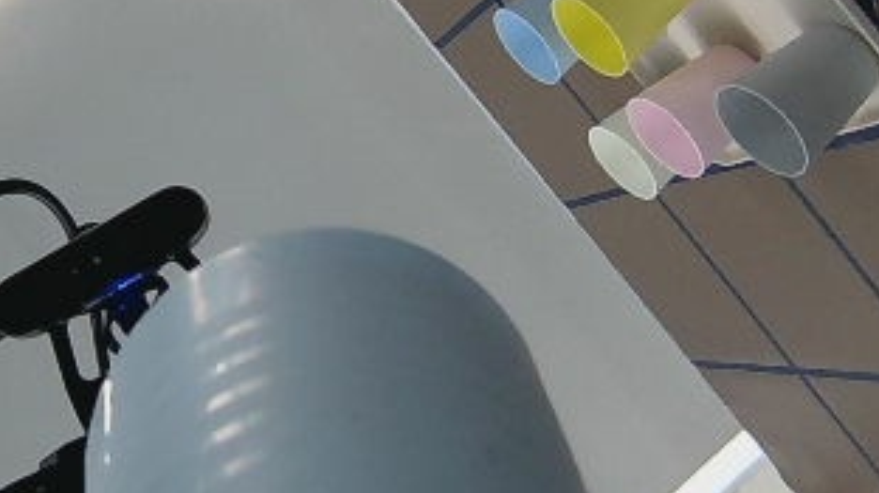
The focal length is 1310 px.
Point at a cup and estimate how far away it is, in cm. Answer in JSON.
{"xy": [809, 85], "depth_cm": 83.5}
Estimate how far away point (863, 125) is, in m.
0.91
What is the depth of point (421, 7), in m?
1.47
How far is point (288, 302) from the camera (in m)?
0.16
